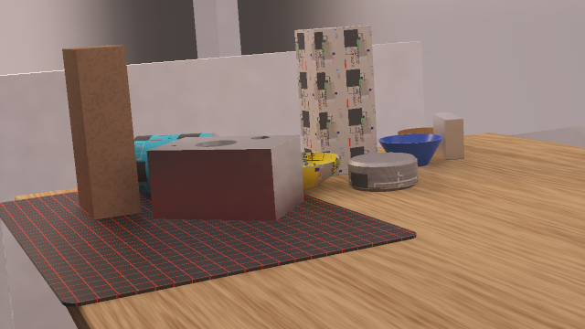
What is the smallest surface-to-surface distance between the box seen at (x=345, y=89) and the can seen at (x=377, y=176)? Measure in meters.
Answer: 0.06 meters
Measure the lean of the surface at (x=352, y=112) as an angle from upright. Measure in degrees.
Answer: 0 deg
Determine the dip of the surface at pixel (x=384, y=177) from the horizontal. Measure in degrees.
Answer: 90 deg
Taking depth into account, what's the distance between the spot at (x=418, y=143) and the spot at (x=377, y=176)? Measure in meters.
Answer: 0.15 meters
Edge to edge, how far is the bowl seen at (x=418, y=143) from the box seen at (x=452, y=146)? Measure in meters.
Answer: 0.01 meters
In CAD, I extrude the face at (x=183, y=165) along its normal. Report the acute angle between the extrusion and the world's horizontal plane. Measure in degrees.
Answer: 0 deg
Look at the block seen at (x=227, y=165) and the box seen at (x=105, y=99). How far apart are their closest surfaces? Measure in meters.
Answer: 0.03 meters
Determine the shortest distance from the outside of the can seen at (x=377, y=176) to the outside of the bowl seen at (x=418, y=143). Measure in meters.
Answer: 0.06 meters
